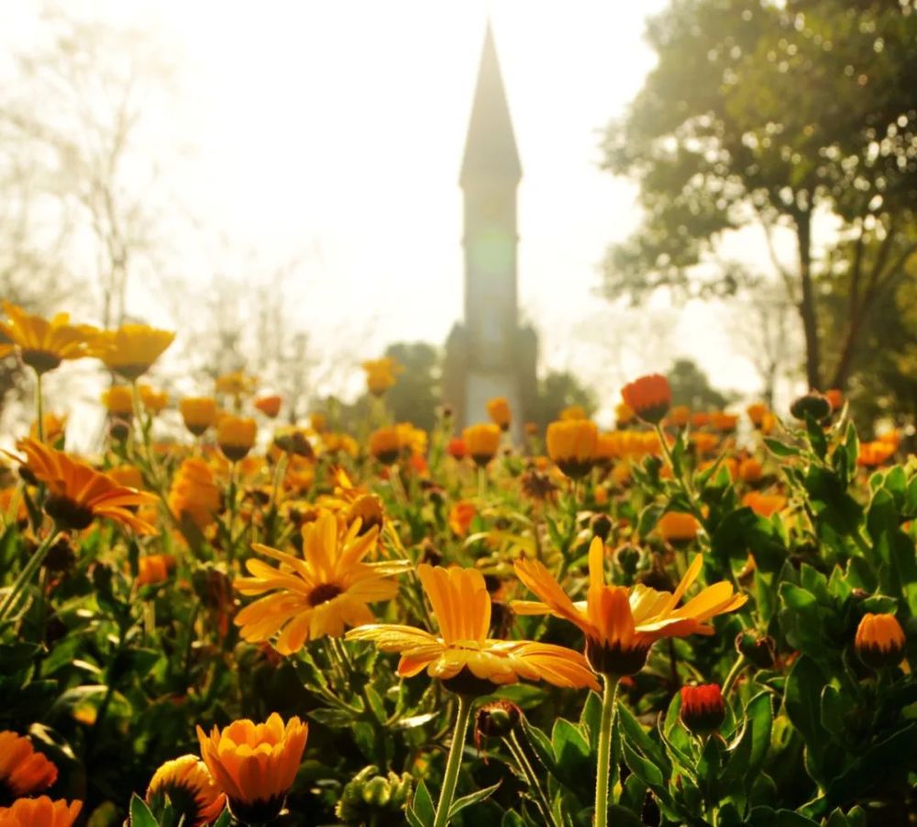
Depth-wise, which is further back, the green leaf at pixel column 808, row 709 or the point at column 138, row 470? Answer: The more distant is the point at column 138, row 470.
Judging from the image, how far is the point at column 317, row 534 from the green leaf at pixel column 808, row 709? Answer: Best guess: 20.9 centimeters.
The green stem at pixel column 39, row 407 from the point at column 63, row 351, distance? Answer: 3.0 centimeters or so.
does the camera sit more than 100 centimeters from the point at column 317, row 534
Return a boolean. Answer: False
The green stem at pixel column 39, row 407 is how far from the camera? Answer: Maybe 57.1 centimeters.
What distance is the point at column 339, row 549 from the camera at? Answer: I'd say 52.9 centimeters.
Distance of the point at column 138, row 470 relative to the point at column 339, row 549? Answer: Approximately 14.1 centimeters.
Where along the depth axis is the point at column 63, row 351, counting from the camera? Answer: Estimated at 58.6 centimeters.
